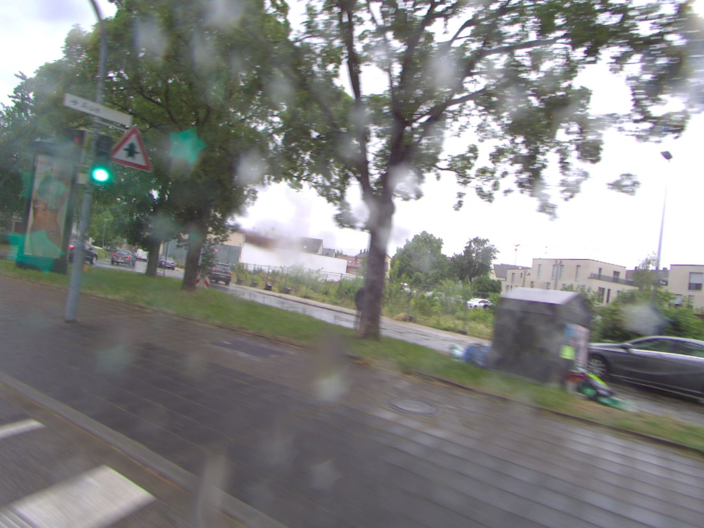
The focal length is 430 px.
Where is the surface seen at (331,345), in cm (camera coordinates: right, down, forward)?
(-36, 142, 780)

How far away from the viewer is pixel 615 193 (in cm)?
699

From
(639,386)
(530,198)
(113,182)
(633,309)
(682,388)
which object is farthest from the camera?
(113,182)

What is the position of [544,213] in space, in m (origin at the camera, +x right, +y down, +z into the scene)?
(3.66, -0.93, 8.16)

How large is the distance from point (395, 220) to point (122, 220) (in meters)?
18.7

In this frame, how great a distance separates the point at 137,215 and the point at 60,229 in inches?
308

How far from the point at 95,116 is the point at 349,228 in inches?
192

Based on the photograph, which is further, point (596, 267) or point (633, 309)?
point (596, 267)

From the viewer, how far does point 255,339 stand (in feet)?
26.5

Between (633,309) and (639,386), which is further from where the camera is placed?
(633,309)

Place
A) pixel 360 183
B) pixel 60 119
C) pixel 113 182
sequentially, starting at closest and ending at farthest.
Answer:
pixel 360 183
pixel 60 119
pixel 113 182

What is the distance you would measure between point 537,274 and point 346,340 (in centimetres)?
7274

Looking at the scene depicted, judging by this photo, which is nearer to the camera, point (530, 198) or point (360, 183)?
point (530, 198)

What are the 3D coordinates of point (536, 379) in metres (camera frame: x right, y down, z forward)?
(3.16, 1.91, 7.31)

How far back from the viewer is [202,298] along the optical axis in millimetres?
14426

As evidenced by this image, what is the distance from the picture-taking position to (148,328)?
7.99m

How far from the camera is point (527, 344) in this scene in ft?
24.7

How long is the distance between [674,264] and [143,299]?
6807 cm

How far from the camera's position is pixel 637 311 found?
14.4 m

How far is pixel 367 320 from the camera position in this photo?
9.19 m

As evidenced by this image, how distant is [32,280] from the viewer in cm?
1276

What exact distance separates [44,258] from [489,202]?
1521cm

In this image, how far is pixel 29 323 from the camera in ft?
24.0
